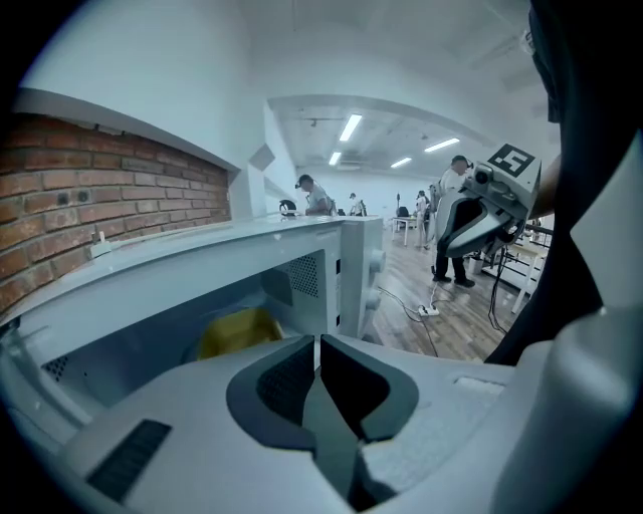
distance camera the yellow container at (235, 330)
around 23.1 cm

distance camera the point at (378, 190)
around 441.0 cm

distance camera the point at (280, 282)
around 26.8 cm

